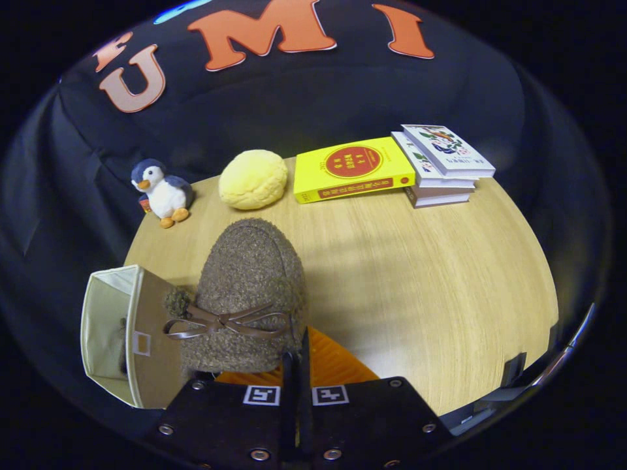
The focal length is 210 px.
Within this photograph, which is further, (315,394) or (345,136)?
(345,136)

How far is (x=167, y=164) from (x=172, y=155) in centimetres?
6.7

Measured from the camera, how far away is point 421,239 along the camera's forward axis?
390 millimetres

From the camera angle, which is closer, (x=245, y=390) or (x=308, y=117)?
(x=245, y=390)

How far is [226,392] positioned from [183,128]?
83.7 centimetres

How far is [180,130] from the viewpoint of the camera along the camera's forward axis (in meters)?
0.575

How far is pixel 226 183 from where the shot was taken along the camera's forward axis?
447mm

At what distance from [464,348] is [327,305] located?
0.264 m

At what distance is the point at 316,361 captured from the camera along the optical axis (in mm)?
95

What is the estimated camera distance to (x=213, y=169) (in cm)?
75.7

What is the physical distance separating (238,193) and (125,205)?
81.6 centimetres

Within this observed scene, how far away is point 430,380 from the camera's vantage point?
0.722 feet

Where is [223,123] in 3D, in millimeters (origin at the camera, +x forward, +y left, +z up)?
(575, 288, 432)

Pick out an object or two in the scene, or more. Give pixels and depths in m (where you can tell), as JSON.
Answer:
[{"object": "wooden table", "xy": [429, 280], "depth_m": 0.335}, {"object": "beige storage box", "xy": [119, 333]}, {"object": "round yellow cushion", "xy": [253, 178], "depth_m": 0.440}, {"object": "penguin plush", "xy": [164, 191], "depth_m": 0.492}, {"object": "brown fuzzy shoe", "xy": [249, 288], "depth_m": 0.120}, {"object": "yellow book", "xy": [353, 170], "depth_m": 0.471}]

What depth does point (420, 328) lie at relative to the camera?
0.933ft

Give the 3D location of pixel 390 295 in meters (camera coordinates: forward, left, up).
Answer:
(0.333, -0.132, -0.115)

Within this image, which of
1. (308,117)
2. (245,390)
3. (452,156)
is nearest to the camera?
(245,390)

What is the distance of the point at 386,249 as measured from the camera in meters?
0.393
